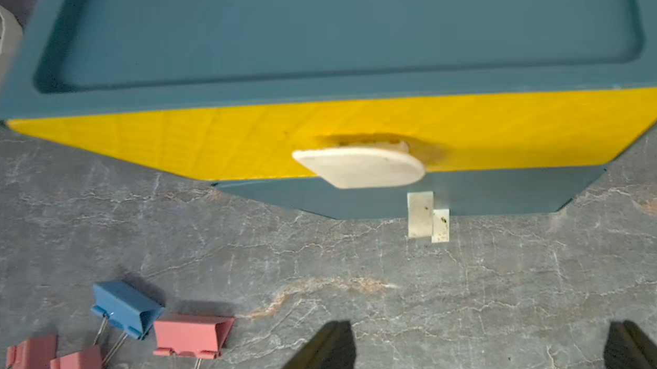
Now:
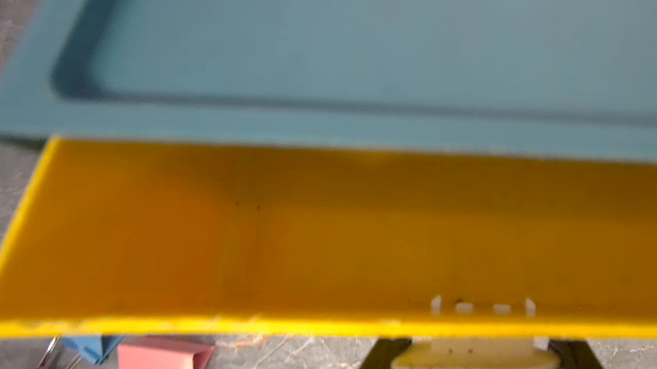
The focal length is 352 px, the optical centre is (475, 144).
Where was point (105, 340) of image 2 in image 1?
[144, 319]
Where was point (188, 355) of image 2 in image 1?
[212, 325]
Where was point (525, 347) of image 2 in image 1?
moved
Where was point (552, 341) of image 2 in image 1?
on the gripper
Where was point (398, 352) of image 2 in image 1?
on the gripper
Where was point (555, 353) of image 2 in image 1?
on the gripper
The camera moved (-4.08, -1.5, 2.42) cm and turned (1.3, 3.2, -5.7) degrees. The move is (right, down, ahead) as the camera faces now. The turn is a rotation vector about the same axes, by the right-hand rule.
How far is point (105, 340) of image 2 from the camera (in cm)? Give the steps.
In image 1: (144, 319)
Lens distortion: small, but non-square pixels can throw off triangulation
Depth by eye ≈ 23.6 cm
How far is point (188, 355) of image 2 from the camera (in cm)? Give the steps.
In image 1: (212, 325)
Lens distortion: small, but non-square pixels can throw off triangulation
Depth by eye ≈ 23.0 cm
